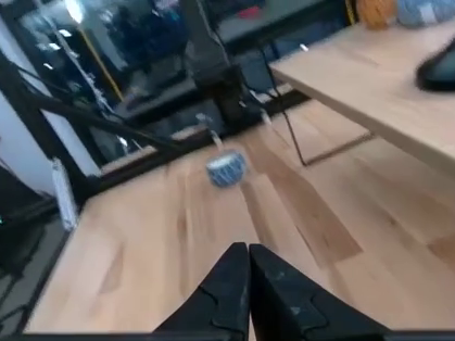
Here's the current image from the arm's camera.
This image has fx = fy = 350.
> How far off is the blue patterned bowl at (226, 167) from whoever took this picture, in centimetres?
about 53.4 centimetres
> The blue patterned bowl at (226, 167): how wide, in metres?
about 0.060 metres
